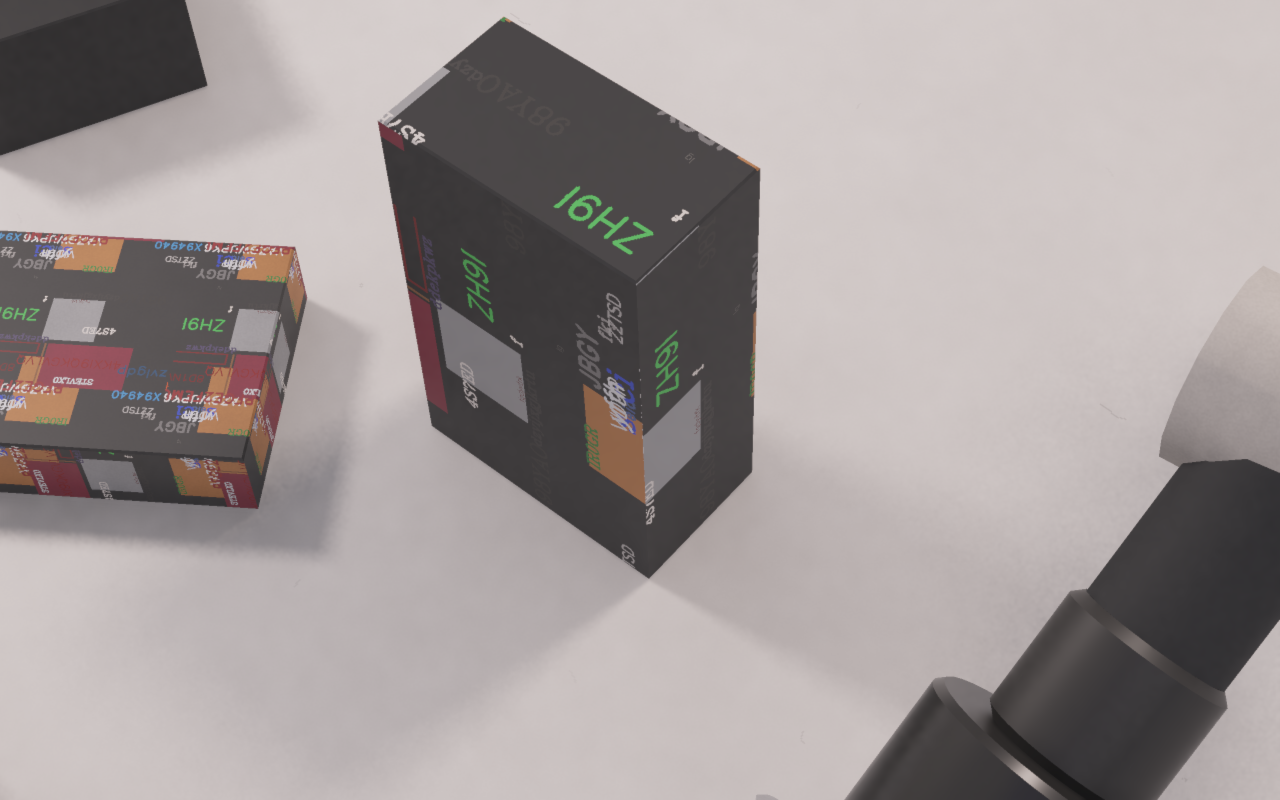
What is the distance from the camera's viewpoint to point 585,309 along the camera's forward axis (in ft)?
2.213

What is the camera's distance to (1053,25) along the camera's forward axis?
0.935 m

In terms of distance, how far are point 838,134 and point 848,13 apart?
2.79 inches

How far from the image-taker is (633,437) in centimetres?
71.1

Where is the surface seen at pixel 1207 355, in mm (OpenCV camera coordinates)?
(139, -11, 536)

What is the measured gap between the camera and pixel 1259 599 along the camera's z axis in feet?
1.769

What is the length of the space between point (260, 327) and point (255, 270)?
28 mm

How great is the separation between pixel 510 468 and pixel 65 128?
262mm

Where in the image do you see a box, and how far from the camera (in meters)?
(579,289), 0.669 meters

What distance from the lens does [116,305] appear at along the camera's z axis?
81.6 centimetres

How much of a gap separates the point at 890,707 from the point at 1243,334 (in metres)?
0.250

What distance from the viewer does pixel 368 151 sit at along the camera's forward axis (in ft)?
2.960

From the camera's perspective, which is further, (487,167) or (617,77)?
(617,77)

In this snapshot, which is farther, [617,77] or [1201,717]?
[617,77]

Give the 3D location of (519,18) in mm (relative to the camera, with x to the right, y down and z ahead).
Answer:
(-52, -165, 946)

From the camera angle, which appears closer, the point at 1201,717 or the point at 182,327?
the point at 1201,717

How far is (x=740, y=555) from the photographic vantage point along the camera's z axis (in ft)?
2.567

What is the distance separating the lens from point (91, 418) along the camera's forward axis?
2.577ft
